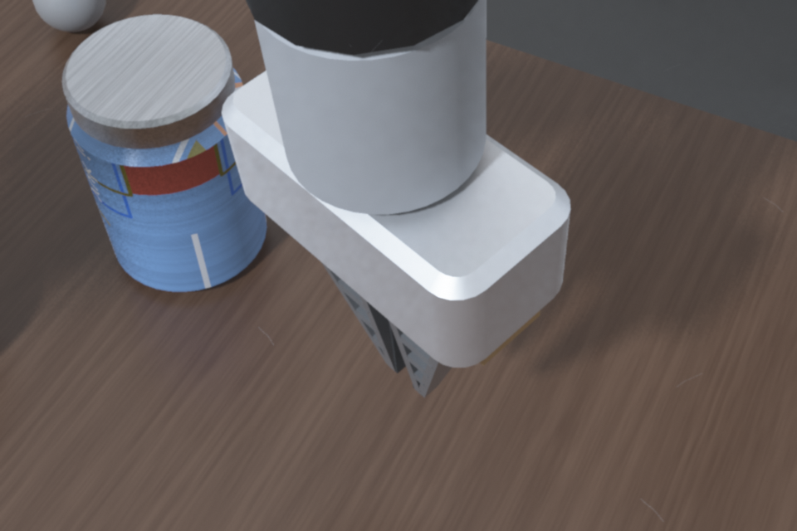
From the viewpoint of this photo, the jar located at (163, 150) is 40.0 centimeters away.
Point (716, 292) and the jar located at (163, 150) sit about 25.6 centimeters from each other.
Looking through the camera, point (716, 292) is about 47.1 centimeters away.
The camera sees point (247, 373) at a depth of 44.6 centimeters.
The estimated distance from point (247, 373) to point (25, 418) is 9.5 centimeters.
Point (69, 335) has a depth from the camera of 45.9 centimeters.
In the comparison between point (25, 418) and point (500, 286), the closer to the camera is point (500, 286).
